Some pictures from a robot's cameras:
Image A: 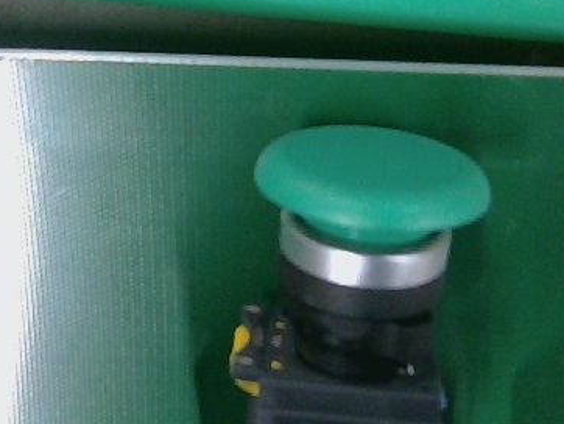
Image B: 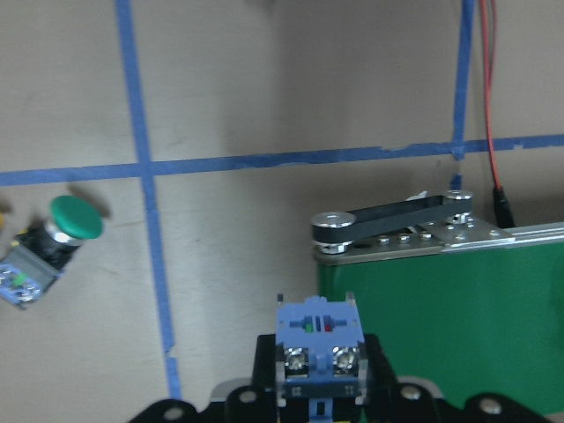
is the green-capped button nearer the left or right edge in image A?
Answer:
Right
